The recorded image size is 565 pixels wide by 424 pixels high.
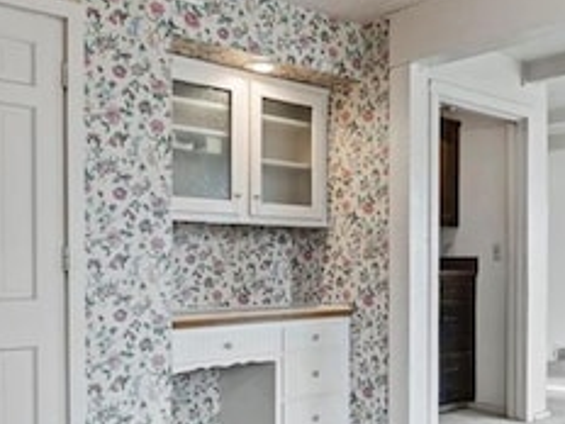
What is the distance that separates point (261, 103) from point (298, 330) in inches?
52.2

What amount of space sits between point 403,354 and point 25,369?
197cm

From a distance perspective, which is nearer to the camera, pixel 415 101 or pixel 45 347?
pixel 45 347

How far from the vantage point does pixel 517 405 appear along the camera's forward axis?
503 centimetres

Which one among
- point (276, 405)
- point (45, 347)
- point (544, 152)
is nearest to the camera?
point (45, 347)

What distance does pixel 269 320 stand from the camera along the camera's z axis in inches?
160

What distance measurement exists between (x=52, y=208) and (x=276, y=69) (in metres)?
1.60

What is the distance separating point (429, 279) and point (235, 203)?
3.89 ft

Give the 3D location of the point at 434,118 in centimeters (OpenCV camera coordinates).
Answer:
(90, -54, 432)

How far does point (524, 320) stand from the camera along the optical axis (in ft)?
16.6

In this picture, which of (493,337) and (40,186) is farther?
(493,337)

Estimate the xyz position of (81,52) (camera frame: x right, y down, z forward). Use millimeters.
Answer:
(-836, -667, 3342)

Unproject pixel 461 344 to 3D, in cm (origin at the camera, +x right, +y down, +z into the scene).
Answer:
(136, 100, 545)

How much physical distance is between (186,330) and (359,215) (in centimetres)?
128

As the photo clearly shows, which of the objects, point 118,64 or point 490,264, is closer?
point 118,64

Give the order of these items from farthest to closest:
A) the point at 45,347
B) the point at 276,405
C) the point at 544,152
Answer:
the point at 544,152
the point at 276,405
the point at 45,347

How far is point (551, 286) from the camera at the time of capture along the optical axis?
306 inches

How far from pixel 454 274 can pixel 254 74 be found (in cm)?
216

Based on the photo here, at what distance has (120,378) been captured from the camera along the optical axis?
340 centimetres

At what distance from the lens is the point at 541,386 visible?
201 inches

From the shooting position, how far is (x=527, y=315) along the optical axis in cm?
504

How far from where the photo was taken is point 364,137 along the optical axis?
445 centimetres

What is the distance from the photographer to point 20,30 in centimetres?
324
